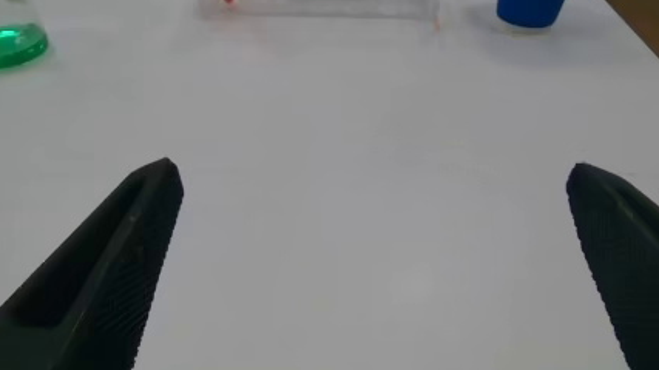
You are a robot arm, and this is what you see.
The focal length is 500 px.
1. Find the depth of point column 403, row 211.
Point column 403, row 211 sits about 12.3 in away.
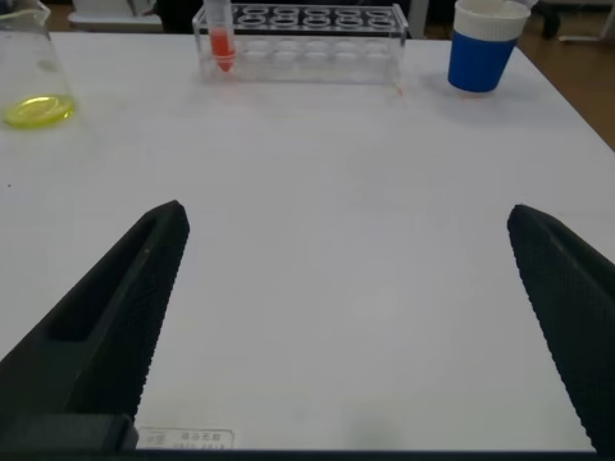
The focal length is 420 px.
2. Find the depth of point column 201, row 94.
Point column 201, row 94 sits about 19.4 in away.
